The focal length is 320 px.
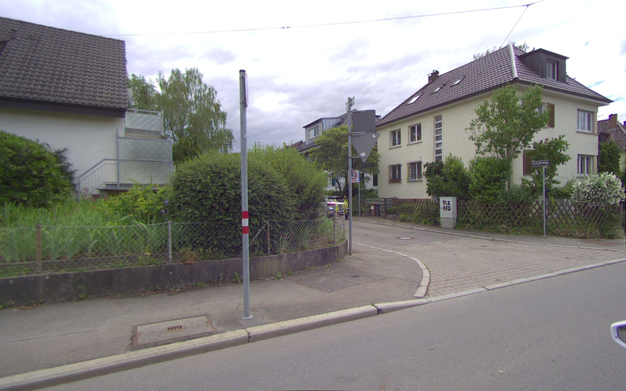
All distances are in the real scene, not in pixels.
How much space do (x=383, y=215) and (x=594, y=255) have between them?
11878 millimetres

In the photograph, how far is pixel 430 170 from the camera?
1764 cm

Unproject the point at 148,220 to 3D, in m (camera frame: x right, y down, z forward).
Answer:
(-2.85, 0.37, 5.48)

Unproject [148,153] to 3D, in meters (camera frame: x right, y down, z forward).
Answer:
(-6.81, -1.72, 13.10)

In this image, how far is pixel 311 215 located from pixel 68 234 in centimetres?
451

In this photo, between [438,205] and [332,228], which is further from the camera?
[438,205]

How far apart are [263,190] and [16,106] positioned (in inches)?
473

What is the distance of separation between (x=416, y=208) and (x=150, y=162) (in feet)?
44.2

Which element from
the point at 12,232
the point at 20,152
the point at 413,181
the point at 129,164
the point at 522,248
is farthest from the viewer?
the point at 413,181

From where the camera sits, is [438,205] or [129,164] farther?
[438,205]

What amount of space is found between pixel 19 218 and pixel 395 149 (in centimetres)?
2363

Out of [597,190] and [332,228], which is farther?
[597,190]

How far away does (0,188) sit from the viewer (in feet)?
21.5

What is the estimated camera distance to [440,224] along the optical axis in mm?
15978

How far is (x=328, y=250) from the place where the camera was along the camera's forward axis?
736 centimetres

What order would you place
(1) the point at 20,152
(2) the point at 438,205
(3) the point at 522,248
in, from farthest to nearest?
(2) the point at 438,205 → (3) the point at 522,248 → (1) the point at 20,152

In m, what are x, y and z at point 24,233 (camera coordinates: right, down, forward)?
(-4.24, 0.50, 4.68)

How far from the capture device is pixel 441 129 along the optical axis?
21.4 m

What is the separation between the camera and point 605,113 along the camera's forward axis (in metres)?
37.9

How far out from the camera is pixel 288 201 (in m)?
6.58

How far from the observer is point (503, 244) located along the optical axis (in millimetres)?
10921

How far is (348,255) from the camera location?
791 centimetres

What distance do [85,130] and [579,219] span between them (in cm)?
2027
